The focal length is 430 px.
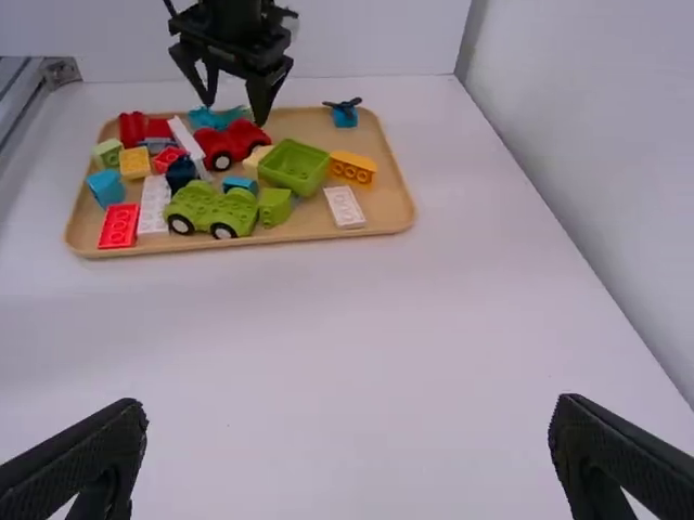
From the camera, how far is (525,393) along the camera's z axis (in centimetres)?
36.4

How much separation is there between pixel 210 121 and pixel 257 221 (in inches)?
7.65

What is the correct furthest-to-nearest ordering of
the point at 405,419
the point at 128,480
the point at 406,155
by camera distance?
the point at 406,155, the point at 405,419, the point at 128,480

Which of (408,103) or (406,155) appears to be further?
(408,103)

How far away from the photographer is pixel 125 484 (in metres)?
0.087

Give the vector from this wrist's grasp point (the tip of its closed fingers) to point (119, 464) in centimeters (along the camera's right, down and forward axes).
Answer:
(-4.7, 0.5, -1.0)

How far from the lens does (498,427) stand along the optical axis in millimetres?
343

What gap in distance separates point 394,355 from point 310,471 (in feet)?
0.395

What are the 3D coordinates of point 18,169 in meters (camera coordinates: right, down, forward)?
(-0.405, -0.118, 0.518)

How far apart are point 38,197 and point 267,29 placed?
1.069ft

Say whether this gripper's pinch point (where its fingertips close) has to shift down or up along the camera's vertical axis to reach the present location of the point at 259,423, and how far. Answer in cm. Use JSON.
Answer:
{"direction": "down", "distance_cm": 9.0}

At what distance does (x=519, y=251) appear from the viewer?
0.479 meters

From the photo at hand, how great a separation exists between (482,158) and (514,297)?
0.808 ft

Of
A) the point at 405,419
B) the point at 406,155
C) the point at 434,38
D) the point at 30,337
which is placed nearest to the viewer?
the point at 405,419

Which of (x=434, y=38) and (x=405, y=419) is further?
(x=434, y=38)

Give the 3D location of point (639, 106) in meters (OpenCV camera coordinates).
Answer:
(0.292, -0.159, 0.423)

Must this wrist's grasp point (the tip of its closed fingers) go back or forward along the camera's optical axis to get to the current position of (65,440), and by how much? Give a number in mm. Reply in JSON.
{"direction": "back", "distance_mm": 23}

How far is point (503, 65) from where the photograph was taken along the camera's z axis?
65.4cm

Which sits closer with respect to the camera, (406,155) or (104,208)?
(104,208)

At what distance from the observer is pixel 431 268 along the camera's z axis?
454 mm

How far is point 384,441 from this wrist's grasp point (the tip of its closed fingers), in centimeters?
25.9

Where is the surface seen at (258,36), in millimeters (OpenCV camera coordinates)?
(-86, -221, 407)

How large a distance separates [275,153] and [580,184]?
36.8 cm

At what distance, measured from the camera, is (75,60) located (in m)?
0.644

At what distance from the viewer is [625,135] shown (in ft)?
1.454

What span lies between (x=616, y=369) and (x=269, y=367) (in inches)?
12.37

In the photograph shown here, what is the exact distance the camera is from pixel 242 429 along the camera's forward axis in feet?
1.081
